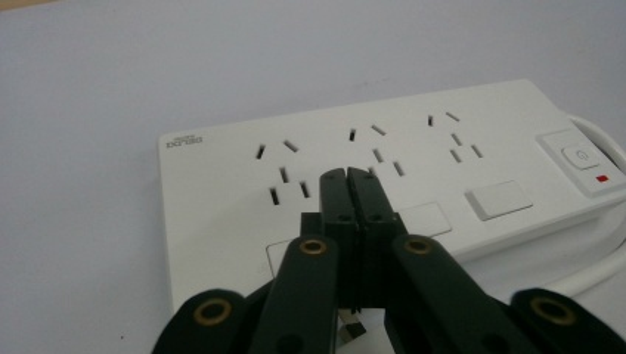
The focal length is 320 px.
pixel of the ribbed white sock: No ribbed white sock in this image
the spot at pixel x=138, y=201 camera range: 14.6 cm
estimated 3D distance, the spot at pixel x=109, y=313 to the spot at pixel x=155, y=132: 9.1 cm
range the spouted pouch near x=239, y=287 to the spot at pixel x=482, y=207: No spouted pouch in view
